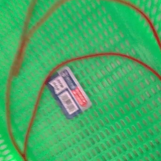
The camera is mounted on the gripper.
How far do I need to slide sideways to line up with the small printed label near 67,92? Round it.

Left by 2 centimeters

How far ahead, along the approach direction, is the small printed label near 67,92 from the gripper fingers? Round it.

Approximately 12 centimeters

